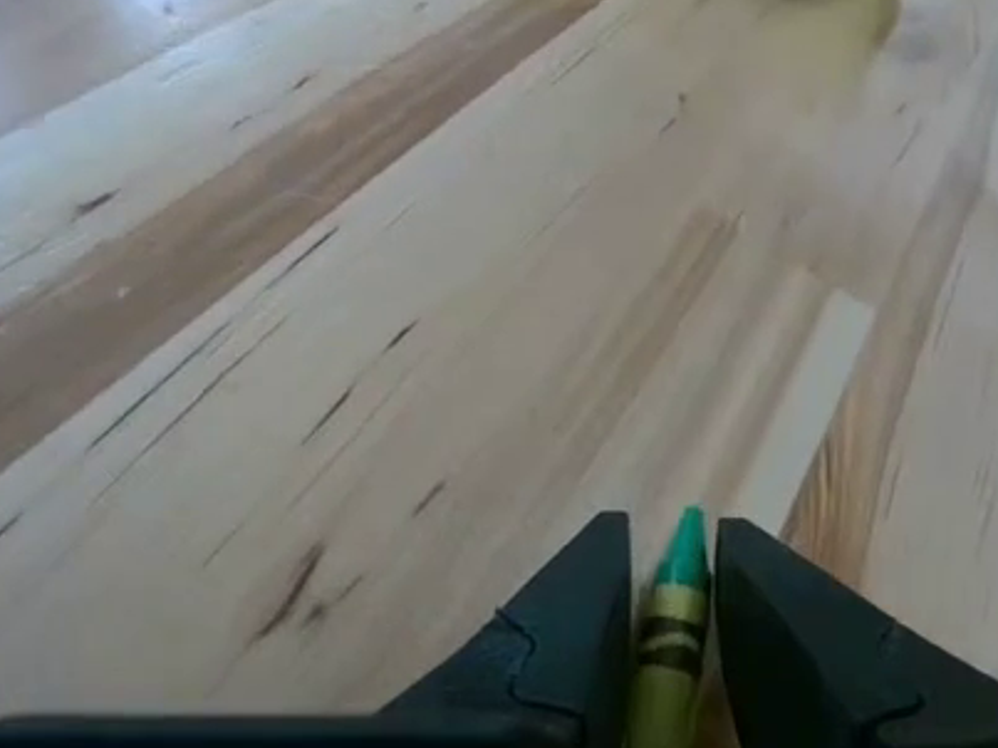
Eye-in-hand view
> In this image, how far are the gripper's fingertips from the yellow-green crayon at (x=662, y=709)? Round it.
roughly 3 cm
